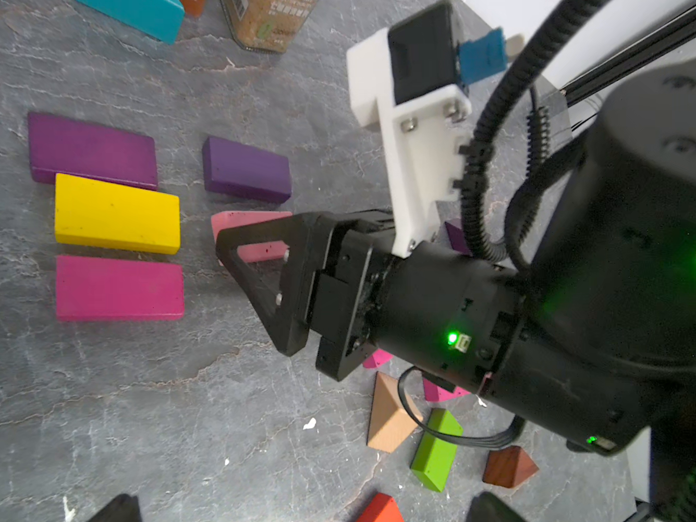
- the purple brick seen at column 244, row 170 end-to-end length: 6 cm
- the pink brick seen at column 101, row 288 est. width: 3 cm
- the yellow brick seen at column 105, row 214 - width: 3 cm
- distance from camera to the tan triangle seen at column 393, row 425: 27 cm
